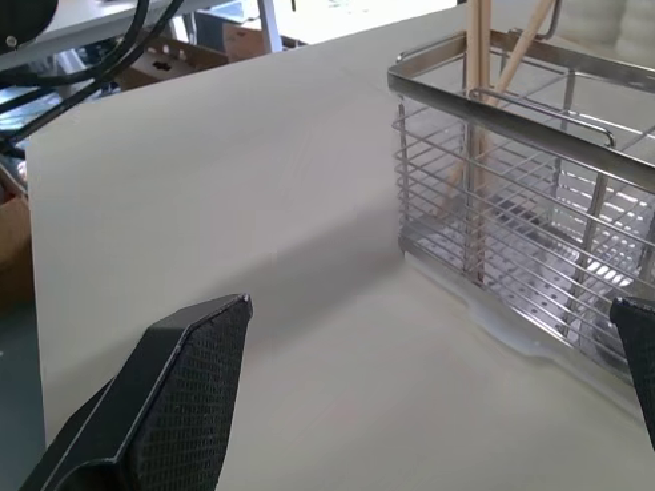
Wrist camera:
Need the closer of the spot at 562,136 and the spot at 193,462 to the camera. spot at 193,462
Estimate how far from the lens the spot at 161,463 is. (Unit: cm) 6.3
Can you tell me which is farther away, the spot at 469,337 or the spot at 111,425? spot at 469,337
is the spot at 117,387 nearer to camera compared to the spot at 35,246 Yes.
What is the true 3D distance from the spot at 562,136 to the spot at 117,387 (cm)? 20.8
